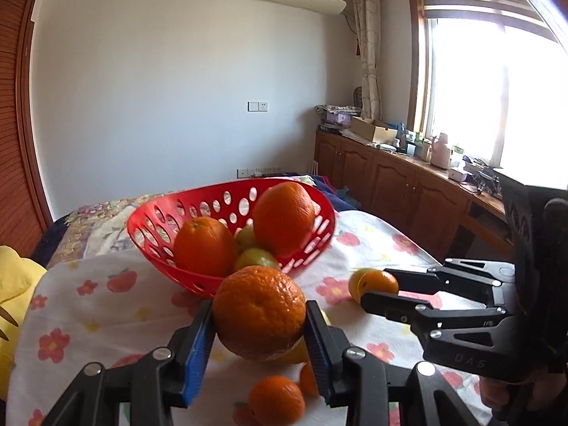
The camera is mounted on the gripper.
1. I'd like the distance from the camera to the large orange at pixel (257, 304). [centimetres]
9.9 centimetres
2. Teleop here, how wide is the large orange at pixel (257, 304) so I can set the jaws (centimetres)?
4.1 centimetres
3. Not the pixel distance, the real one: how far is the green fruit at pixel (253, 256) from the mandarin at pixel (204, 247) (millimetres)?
54 millimetres
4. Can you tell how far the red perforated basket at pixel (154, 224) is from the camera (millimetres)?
298 millimetres
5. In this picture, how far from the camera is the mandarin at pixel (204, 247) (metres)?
0.260 metres
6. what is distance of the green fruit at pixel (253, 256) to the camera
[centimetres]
26.5 centimetres
